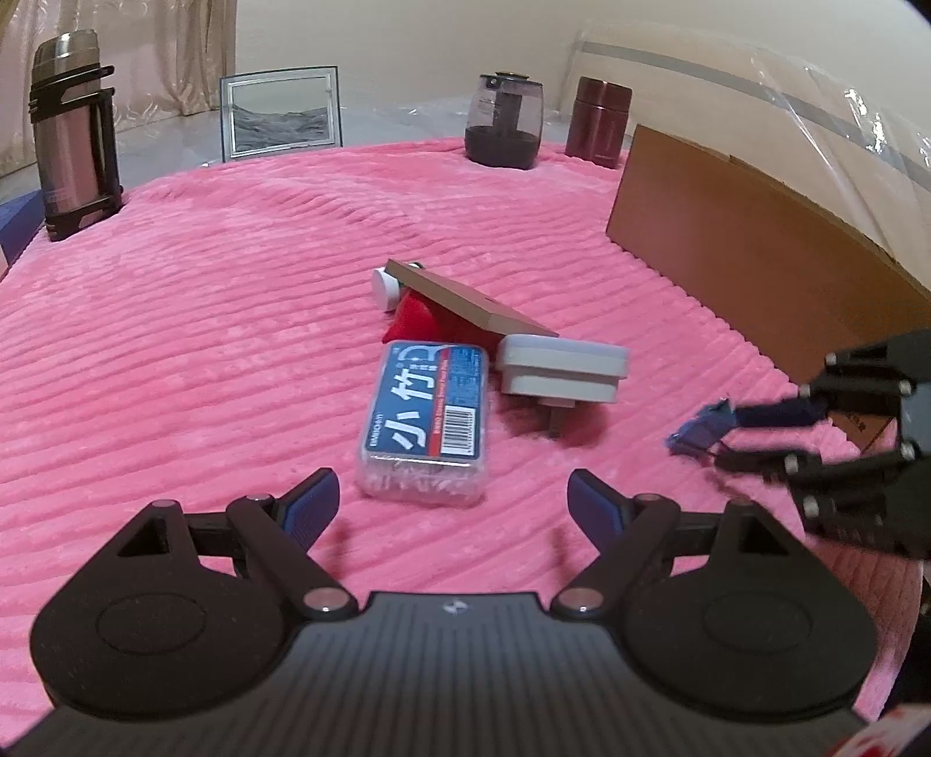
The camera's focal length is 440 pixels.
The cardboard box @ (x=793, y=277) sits 10 inches from the camera.
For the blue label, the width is 2 inches.
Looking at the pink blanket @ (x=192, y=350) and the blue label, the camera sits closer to the blue label.
